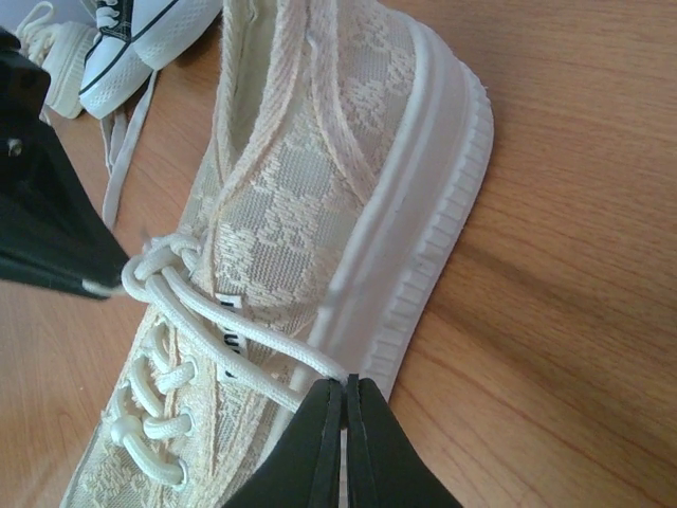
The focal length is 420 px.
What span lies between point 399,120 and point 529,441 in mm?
97

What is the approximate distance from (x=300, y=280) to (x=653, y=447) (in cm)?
9.6

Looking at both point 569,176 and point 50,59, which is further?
point 50,59

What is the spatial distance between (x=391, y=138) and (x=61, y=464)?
29.3 cm

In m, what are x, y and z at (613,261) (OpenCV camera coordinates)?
(0.077, 0.002, 0.116)

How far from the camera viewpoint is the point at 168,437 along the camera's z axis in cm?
12.6

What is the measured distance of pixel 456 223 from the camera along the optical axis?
0.14 m

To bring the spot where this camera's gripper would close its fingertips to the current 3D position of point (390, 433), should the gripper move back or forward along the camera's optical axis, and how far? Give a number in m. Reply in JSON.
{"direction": "back", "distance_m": 0.028}

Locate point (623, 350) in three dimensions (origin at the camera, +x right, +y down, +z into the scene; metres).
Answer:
(0.075, 0.026, 0.108)

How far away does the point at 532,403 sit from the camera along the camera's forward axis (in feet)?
0.39

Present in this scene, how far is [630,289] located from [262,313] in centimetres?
10.0

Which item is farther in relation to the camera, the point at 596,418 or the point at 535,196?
the point at 535,196

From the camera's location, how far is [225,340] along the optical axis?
111 millimetres

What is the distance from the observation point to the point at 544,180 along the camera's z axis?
134mm

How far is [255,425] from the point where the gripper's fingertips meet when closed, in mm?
32

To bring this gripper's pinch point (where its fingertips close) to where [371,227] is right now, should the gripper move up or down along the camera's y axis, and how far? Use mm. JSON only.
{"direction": "up", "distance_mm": 41}

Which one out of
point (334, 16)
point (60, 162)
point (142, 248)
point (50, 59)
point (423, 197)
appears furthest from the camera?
point (50, 59)

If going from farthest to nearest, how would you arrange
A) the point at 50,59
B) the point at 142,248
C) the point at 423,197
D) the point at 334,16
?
the point at 50,59
the point at 142,248
the point at 423,197
the point at 334,16

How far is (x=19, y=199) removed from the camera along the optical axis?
166mm

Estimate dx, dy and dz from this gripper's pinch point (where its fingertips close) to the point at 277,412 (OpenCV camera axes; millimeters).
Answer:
(-18, 10, 17)

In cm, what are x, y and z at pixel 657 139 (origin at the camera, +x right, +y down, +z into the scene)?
(9.2, -3.3, 11.8)

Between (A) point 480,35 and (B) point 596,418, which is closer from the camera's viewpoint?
(B) point 596,418

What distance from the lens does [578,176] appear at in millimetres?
128

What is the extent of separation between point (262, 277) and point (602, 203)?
10.1cm

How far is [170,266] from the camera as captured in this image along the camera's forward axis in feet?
0.41

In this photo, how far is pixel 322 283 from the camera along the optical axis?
0.377ft
